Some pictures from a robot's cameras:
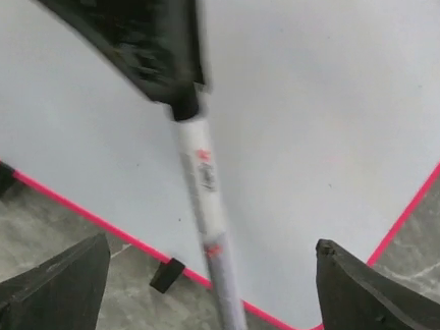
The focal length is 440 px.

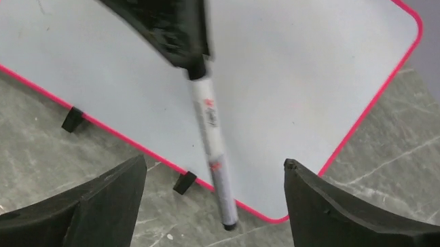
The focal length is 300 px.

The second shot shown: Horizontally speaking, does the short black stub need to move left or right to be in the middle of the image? right
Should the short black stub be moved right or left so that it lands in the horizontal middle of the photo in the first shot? right
